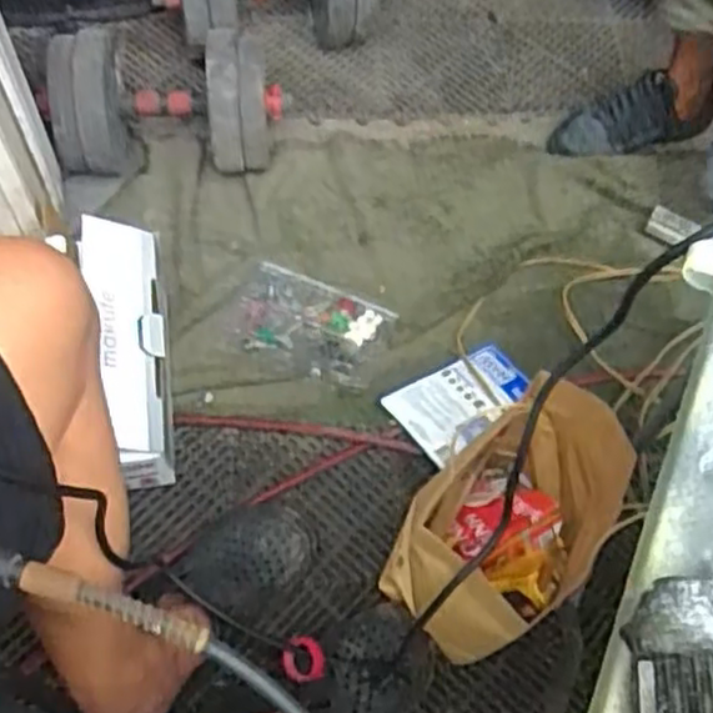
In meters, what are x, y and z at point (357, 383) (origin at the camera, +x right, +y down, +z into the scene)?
(0.003, 0.037, 1.126)

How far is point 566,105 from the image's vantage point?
1381 mm

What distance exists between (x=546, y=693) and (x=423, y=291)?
547mm

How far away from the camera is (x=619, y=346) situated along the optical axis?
1190 millimetres

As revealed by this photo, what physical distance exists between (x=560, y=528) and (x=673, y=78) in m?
0.729

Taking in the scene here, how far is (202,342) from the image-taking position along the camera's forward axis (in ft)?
3.819

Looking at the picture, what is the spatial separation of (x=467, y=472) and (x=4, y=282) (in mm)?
516

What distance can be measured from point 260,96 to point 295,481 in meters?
0.521

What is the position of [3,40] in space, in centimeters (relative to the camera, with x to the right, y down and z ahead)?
(-37.5, -33.5, 95.8)

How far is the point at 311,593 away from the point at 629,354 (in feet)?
1.752

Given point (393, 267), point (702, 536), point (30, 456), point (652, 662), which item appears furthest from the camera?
point (393, 267)

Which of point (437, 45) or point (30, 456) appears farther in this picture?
point (437, 45)

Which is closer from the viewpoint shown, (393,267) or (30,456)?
(30,456)

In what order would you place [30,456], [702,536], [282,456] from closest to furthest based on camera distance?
[702,536] → [30,456] → [282,456]

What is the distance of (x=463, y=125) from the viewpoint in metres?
1.401

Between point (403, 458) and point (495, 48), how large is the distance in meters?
0.742

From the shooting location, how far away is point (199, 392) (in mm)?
1132

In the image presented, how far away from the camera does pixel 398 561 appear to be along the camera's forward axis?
0.993 m

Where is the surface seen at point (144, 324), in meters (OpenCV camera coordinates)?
(-0.254, -0.038, 1.063)

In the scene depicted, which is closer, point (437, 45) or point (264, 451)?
point (264, 451)

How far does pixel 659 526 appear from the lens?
1.430ft

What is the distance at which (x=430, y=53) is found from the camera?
4.717 feet

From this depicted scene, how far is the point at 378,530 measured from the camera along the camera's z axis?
1046mm
